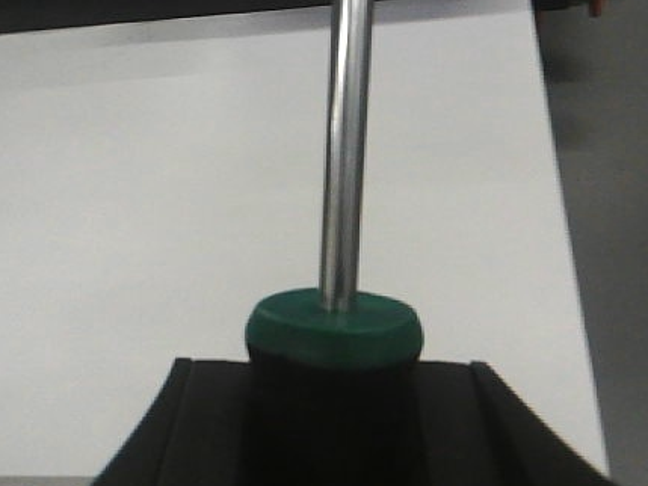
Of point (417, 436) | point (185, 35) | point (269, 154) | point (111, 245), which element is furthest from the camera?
point (185, 35)

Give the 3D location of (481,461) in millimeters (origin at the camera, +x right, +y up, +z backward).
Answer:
(20, -28, -96)

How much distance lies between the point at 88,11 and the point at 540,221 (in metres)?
0.715

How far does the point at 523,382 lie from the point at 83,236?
1.418 ft

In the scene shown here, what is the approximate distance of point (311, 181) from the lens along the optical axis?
72.9cm

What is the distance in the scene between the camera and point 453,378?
0.375ft

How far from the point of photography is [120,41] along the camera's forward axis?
3.274 ft

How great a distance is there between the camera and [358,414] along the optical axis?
0.105m

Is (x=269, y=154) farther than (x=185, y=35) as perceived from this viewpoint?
No

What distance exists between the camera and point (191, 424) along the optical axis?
0.332 ft

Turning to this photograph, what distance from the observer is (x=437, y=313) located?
59.0cm

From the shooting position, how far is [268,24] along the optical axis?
96.9cm

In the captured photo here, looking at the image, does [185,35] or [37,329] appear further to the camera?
[185,35]

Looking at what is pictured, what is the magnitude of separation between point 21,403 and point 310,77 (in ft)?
1.548

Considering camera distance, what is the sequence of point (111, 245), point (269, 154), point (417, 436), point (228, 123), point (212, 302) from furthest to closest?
point (228, 123) > point (269, 154) > point (111, 245) > point (212, 302) > point (417, 436)

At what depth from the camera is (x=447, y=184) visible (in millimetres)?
696

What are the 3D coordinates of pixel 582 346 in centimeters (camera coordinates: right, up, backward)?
(18.4, -7.4, -53.7)

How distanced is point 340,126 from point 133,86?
851mm

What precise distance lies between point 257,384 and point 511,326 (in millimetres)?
487

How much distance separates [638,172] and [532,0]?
2.548ft

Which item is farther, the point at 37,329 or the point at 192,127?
the point at 192,127

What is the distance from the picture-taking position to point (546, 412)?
1.688 ft

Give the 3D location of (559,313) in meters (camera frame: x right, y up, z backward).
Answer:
(0.180, -0.054, -0.573)
